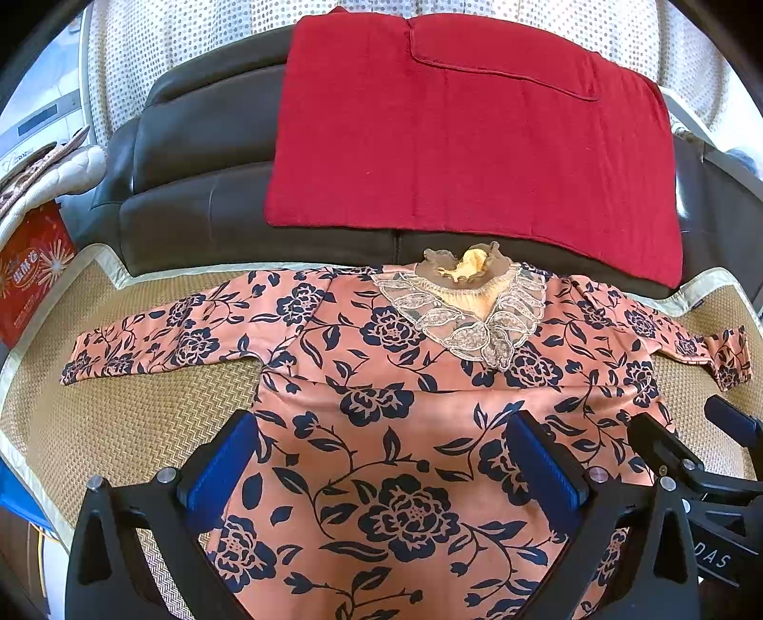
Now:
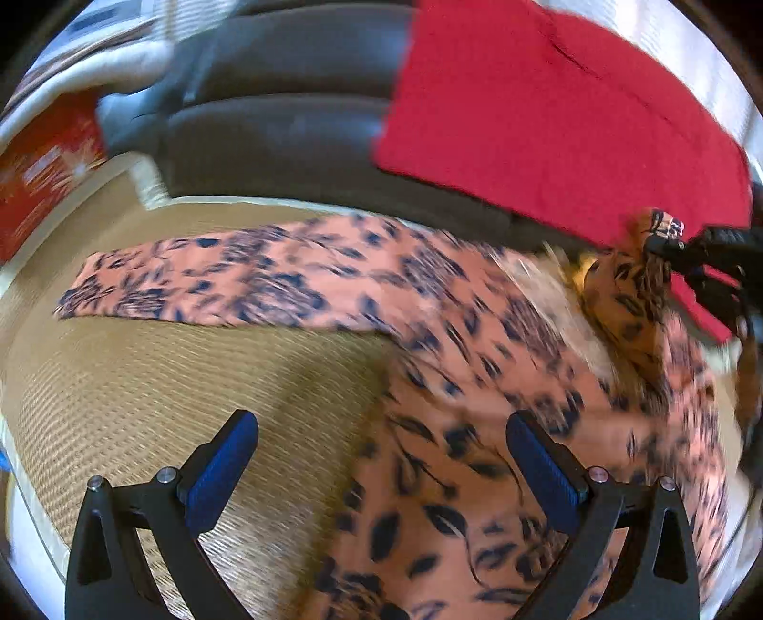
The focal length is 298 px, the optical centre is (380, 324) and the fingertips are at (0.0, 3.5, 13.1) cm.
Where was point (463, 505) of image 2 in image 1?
[303, 469]
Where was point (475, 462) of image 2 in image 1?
[314, 439]
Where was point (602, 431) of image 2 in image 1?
[442, 406]
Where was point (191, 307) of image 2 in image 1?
[147, 362]
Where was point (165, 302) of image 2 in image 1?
[132, 361]
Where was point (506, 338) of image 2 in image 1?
[363, 342]
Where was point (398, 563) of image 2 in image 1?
[264, 511]
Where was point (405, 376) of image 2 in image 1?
[265, 385]
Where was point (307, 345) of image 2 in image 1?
[210, 374]
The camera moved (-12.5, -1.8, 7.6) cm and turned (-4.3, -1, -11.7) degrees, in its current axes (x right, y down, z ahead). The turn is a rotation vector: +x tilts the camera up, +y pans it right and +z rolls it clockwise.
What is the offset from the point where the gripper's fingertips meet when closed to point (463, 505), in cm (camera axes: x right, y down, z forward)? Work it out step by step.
In image 1: (303, 469)
Lens distortion: too large to triangulate
Depth ≈ 14.4 cm
Right of the camera ≈ 4.8 cm
Down from the camera ≈ 10.5 cm
Offset = (right, down, depth) − fingertips = (4.8, 10.5, 14.4) − (0.0, 3.5, 13.1) = (4.8, 7.0, 1.3) cm
Between the fingers? no
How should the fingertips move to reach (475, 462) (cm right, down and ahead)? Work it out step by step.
In image 1: (314, 439)
Lens distortion: too large to triangulate
Depth ≈ 16.1 cm
Right of the camera ≈ 5.8 cm
Down from the camera ≈ 8.4 cm
Offset = (right, down, depth) − fingertips = (5.8, 8.4, 16.1) − (0.0, 3.5, 13.1) = (5.8, 4.9, 3.0) cm
Between the fingers? no
